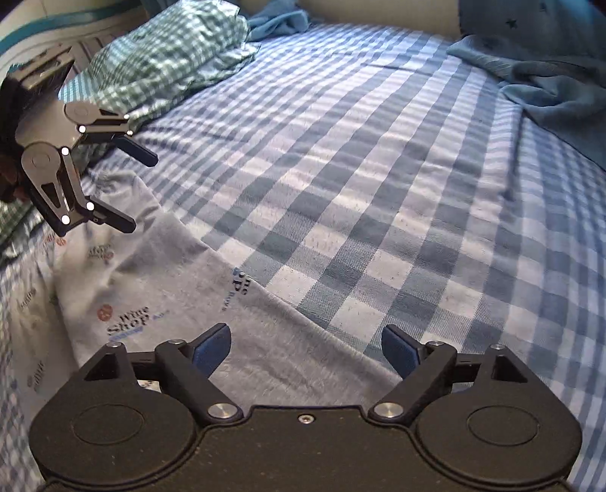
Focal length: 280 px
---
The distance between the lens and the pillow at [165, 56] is 0.406 meters.
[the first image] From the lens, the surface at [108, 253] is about 0.289 meters away.
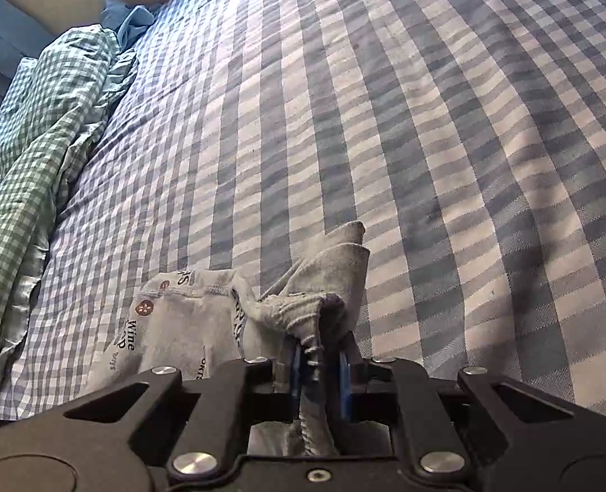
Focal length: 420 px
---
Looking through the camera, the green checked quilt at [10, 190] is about 0.657 meters away.
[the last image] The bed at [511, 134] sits 0.278 meters from the camera.
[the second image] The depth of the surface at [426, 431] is 0.065 meters.
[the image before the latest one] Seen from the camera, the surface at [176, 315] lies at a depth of 0.231 meters.
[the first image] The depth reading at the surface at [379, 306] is 0.209 meters.
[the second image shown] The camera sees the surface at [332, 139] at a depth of 0.384 meters.
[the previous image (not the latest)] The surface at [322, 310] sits 0.214 meters from the camera.
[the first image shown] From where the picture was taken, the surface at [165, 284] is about 0.250 meters away.
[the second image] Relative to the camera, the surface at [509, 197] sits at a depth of 0.256 meters.
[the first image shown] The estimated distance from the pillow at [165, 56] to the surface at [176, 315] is 0.518 meters.
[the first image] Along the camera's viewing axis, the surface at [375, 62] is 0.446 meters out.
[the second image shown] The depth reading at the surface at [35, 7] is 1.038 meters.
